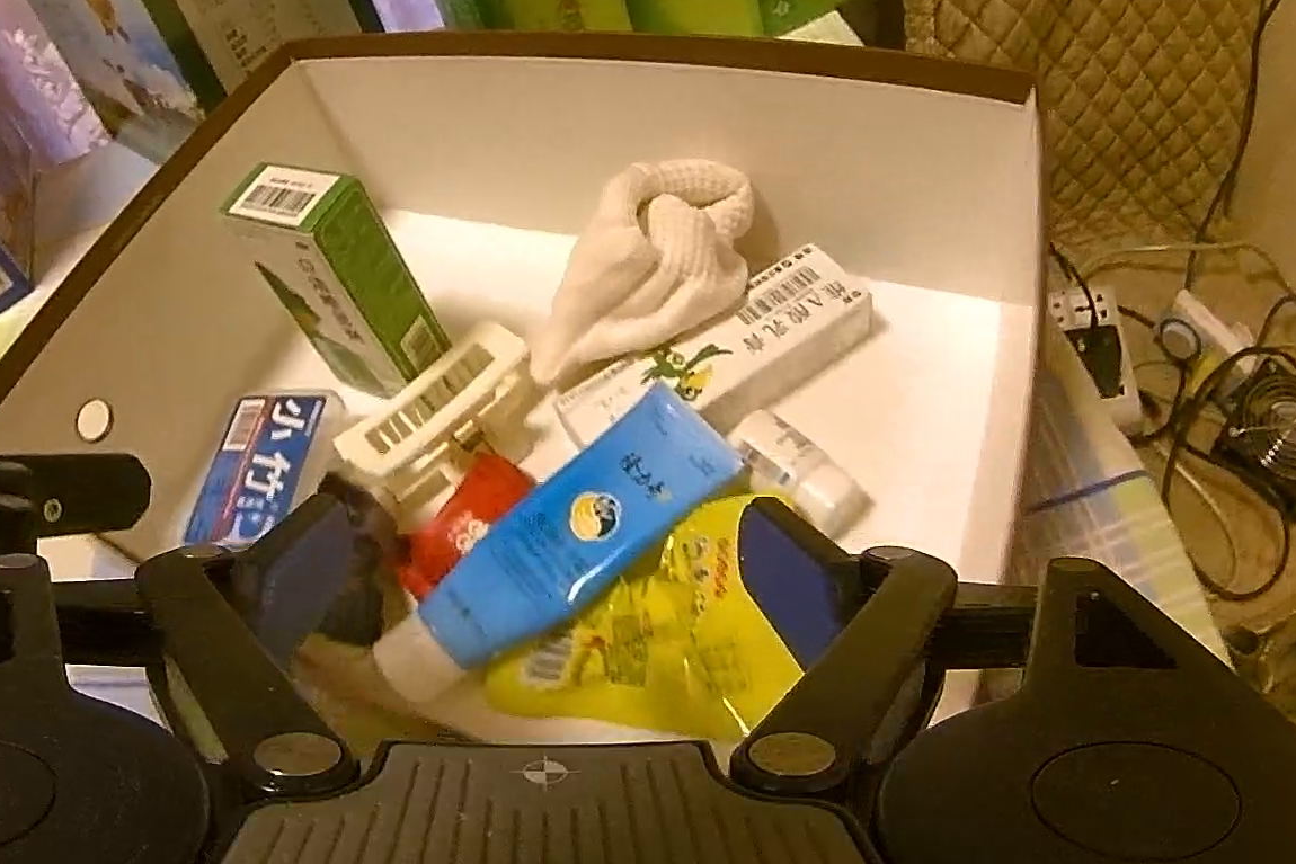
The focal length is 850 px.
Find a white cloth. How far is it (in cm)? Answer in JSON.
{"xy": [659, 252], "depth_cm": 30.4}
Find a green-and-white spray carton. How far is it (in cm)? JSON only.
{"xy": [344, 275], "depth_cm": 30.2}
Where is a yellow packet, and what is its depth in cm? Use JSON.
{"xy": [659, 647], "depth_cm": 25.5}
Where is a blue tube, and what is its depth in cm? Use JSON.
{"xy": [569, 534], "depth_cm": 28.0}
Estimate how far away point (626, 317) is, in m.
0.31
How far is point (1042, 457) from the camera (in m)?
0.28
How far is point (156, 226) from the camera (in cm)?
34.2
